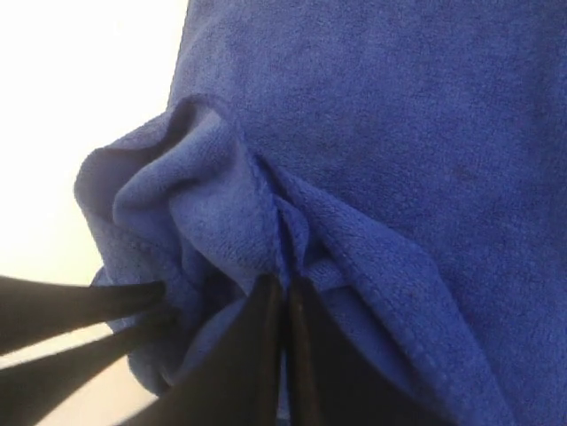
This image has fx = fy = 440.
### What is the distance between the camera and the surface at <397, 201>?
15.3 cm

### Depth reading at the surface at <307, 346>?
8.2 cm

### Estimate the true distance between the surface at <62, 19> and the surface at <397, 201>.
32.9 cm

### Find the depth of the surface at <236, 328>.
8.8 cm

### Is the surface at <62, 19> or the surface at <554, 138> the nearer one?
the surface at <554, 138>

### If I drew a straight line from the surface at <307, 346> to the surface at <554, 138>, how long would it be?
9.5 cm

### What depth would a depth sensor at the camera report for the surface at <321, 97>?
17.9 cm

